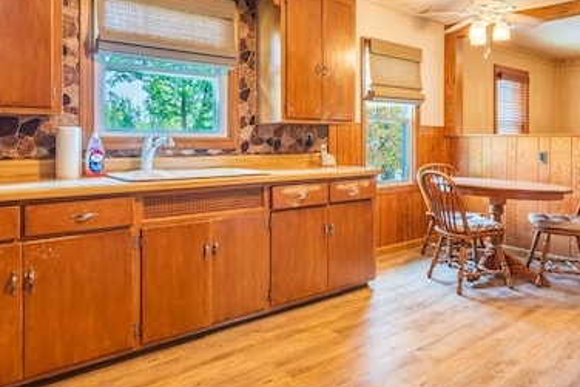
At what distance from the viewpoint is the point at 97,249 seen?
2.32 m

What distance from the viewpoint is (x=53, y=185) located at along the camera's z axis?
2270 mm

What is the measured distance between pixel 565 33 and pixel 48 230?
19.2ft

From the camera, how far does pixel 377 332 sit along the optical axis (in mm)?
2807

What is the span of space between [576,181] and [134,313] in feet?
12.8

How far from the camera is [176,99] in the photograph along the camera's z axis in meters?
3.20

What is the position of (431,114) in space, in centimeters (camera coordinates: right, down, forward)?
(155, -86, 498)

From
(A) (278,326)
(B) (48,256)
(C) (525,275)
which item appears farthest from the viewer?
(C) (525,275)

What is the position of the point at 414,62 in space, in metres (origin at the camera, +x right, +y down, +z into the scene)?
(1.27, -1.34, 4.62)

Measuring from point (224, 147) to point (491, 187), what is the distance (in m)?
2.12

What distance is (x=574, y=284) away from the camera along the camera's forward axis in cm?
367

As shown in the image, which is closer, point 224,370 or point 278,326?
point 224,370

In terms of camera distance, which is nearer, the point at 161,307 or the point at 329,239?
the point at 161,307

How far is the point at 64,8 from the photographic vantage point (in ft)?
8.71

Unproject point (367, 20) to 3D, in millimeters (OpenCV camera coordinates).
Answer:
(738, -1632, 4258)

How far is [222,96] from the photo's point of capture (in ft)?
11.1

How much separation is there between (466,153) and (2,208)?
4.38m

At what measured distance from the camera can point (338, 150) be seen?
4124mm

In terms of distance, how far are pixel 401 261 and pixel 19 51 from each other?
11.2 feet

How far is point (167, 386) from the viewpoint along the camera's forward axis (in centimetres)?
226

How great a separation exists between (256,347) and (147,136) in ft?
4.80

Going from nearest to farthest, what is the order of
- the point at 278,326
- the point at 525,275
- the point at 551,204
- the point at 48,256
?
the point at 48,256 < the point at 278,326 < the point at 525,275 < the point at 551,204
